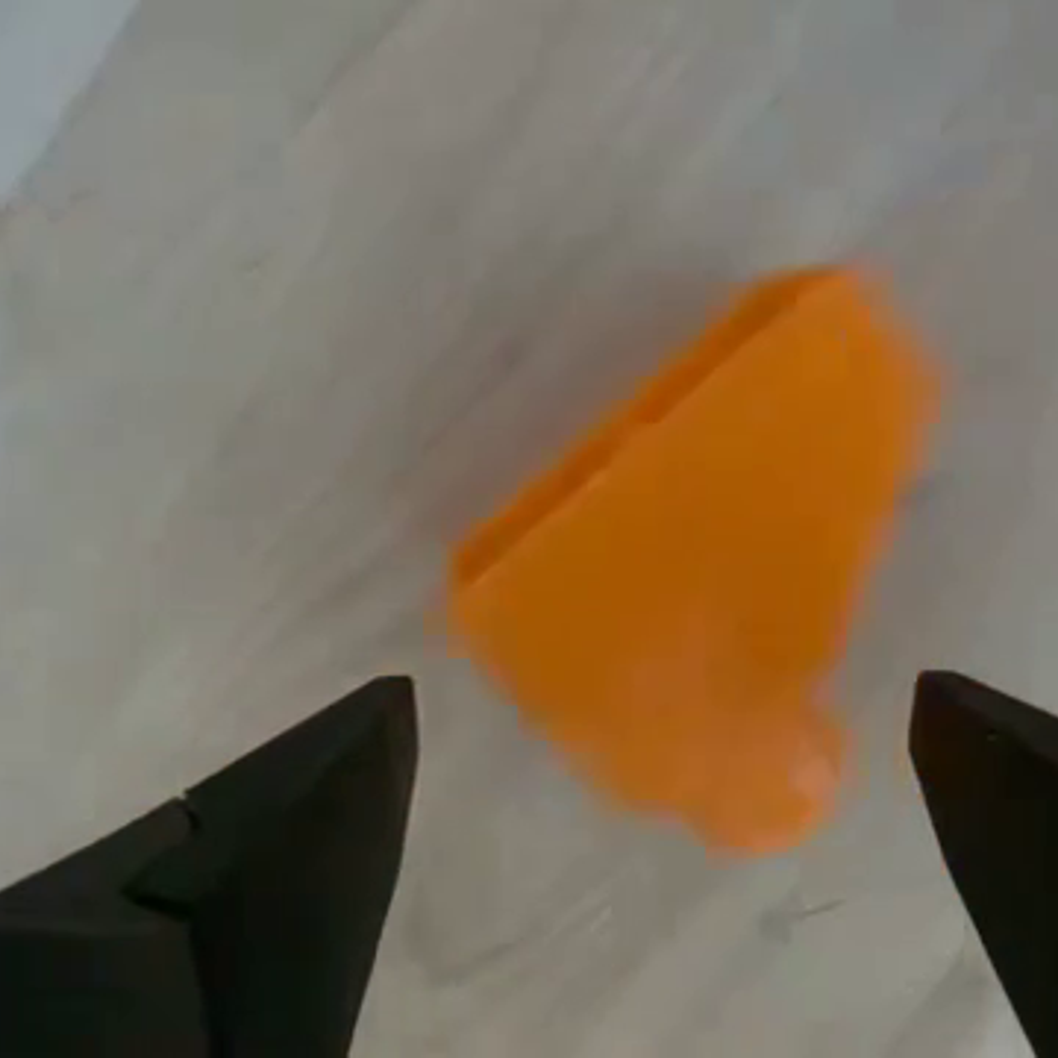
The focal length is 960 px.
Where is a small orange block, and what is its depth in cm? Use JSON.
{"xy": [697, 589], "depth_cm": 12.5}
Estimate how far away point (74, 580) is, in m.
0.13
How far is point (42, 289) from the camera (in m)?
0.12
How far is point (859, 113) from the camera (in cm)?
13.0
